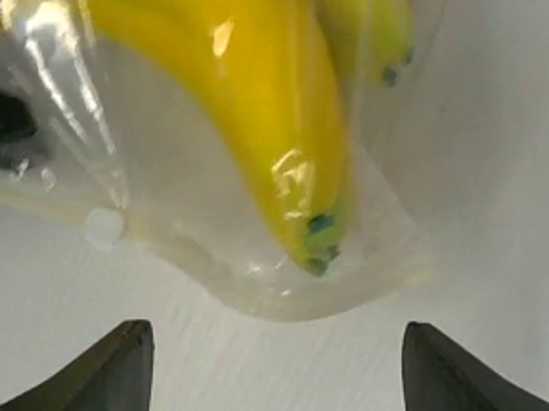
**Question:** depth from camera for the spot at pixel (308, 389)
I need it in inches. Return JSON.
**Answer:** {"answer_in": 12.5}

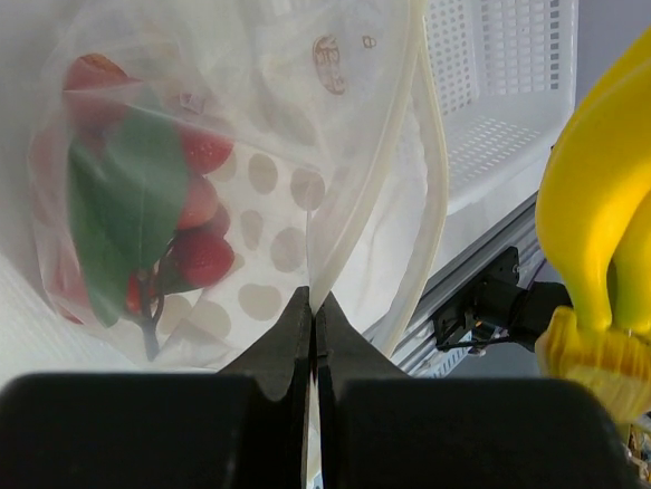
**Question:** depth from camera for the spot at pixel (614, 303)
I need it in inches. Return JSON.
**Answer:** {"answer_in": 7.8}

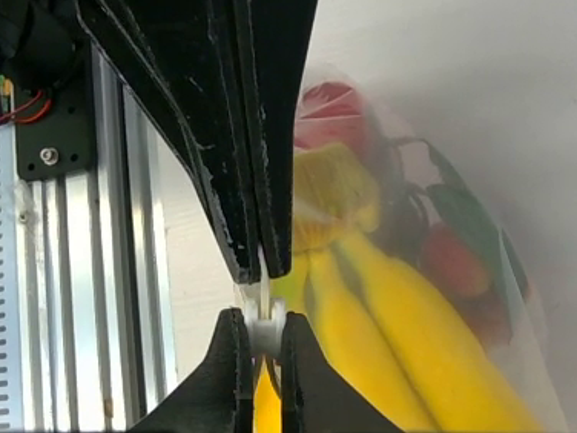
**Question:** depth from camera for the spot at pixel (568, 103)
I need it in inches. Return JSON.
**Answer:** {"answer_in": 15.6}

